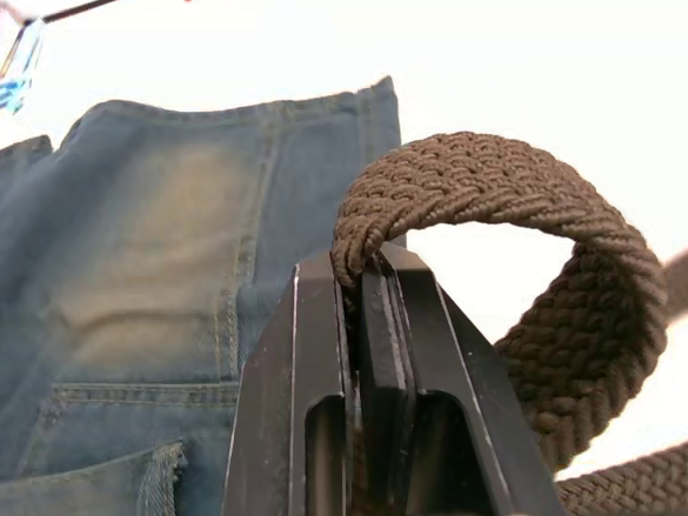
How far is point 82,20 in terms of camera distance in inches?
22.03

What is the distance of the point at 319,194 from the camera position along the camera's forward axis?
277 mm

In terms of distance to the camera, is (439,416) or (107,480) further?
(107,480)

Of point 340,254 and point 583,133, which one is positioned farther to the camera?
point 583,133

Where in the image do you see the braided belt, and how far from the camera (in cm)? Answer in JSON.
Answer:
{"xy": [509, 192], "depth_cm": 7.2}

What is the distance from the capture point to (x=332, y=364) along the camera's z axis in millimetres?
63

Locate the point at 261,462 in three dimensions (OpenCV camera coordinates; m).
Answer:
(-0.010, 0.025, 0.055)

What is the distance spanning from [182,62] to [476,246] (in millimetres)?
343

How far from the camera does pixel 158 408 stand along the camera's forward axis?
204 millimetres

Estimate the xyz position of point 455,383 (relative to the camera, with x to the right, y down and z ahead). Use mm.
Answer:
(15, 17, 61)

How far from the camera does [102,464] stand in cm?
18.6

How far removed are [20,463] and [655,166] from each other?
1.116ft

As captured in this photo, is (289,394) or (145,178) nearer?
(289,394)

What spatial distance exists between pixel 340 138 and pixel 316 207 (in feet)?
0.201

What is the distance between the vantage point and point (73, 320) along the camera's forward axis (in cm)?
24.7

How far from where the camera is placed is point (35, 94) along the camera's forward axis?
0.453 meters

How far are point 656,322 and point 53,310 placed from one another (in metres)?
0.277

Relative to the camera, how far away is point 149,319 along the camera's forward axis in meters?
0.240
